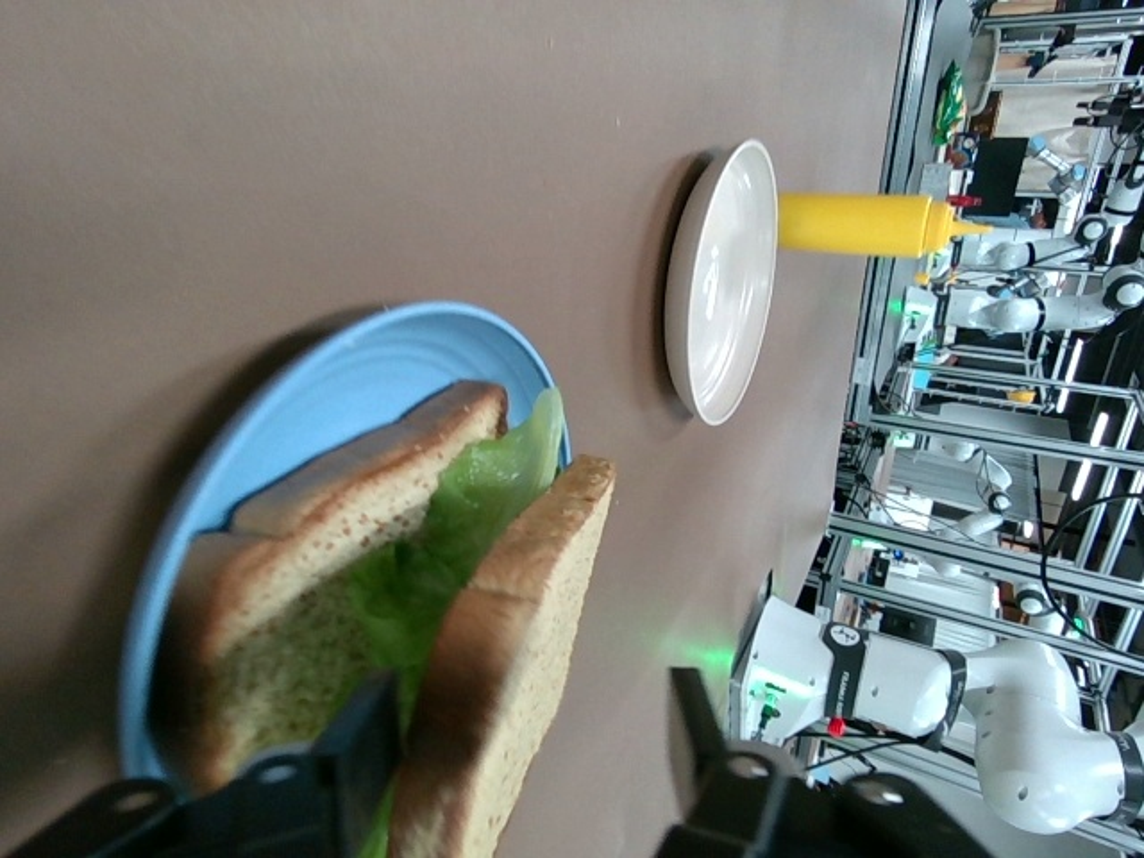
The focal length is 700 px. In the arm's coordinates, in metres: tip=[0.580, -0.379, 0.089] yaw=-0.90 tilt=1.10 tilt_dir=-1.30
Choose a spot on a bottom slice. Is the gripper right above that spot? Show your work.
Bottom slice: at (285, 597)
Where the gripper would land: (529, 696)
Gap right in the picture ≈ -0.010 m
Gap up in the picture ≈ 0.010 m
Picture right, in the arm's axes = (cos(yaw), sin(yaw)) = (cos(-0.90), sin(-0.90)) = (0.622, -0.783)
Picture up, in the arm's axes = (-sin(yaw), cos(yaw)) = (0.783, 0.622)
Move = gap right * picture right + gap up * picture up = -0.010 * (0.622, -0.783) + 0.010 * (0.783, 0.622) = (0.002, 0.014) m
Target = tip + move = (0.580, -0.379) + (0.002, 0.014) = (0.582, -0.365) m
Length of the move = sqrt(0.002^2 + 0.014^2) = 0.014 m
Lined up (within 0.02 m)? 0.014 < 0.02, so yes
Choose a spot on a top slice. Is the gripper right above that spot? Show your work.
Top slice: at (510, 664)
Where the gripper would land: (529, 696)
Gap right in the picture ≈ -0.014 m
Gap up in the picture ≈ 0.025 m
Picture right, in the arm's axes = (cos(yaw), sin(yaw)) = (cos(-0.90), sin(-0.90)) = (0.622, -0.783)
Picture up, in the arm's axes = (-sin(yaw), cos(yaw)) = (0.783, 0.622)
Move = gap right * picture right + gap up * picture up = -0.014 * (0.622, -0.783) + 0.025 * (0.783, 0.622) = (0.011, 0.027) m
Target = tip + move = (0.580, -0.379) + (0.011, 0.027) = (0.591, -0.352) m
Length of the move = sqrt(0.011^2 + 0.027^2) = 0.029 m
Lined up (within 0.02 m)? 0.029 >= 0.02, so no
